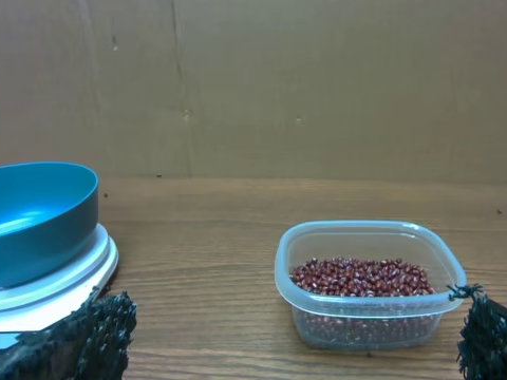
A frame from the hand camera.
**The blue bowl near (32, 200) — how far ahead of the fingertips along the approach axis?**
280 mm

**how much to nudge the hand left or right for the blue bowl**
316 mm left

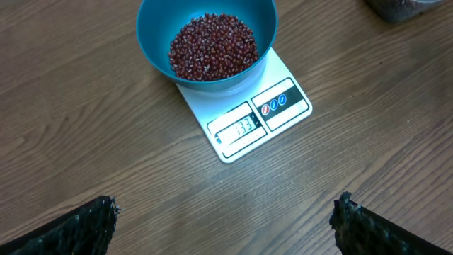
**The blue bowl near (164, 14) — how far ahead of the fingertips along the approach axis?**
275 mm

**how much to nudge the hand left or right for the blue bowl**
85 mm left

